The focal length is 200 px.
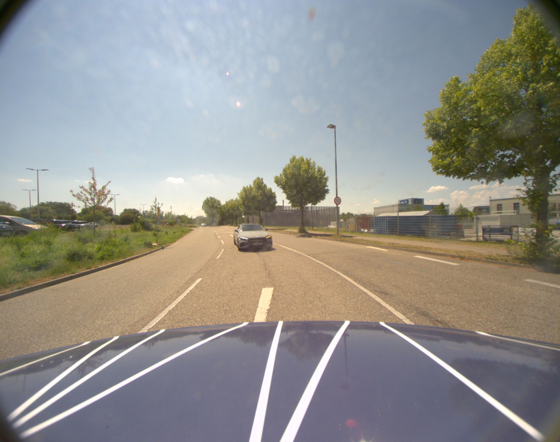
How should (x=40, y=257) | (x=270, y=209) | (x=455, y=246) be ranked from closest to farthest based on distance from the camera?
(x=40, y=257) < (x=455, y=246) < (x=270, y=209)

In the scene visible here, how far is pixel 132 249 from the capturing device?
1105 centimetres

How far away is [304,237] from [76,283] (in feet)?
46.2

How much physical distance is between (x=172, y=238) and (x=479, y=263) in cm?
2057

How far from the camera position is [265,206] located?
32298 millimetres

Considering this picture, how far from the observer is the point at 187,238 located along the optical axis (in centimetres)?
2129

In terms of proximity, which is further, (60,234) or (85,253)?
(60,234)

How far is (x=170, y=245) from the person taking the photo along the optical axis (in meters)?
14.5

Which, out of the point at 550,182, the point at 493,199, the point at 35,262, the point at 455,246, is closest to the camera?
the point at 550,182

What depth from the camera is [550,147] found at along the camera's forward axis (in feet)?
18.2

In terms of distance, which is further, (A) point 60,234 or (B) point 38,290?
(A) point 60,234

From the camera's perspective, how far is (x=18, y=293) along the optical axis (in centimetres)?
473

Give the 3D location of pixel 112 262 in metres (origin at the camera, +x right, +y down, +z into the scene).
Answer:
(-6.99, 1.62, 8.13)

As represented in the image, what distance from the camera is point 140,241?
13.7 m

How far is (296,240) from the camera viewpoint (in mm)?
15371

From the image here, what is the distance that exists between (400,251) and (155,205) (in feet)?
94.1

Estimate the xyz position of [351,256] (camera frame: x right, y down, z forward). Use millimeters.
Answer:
(3046, 1435, 8475)

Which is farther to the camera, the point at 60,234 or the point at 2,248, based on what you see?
the point at 60,234

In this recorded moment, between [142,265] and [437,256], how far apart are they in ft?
38.3

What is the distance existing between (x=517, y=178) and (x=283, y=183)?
1452cm

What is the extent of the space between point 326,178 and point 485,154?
12627mm

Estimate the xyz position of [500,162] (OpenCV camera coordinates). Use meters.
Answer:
(7.59, -2.09, 6.81)

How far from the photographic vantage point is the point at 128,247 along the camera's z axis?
11217 mm
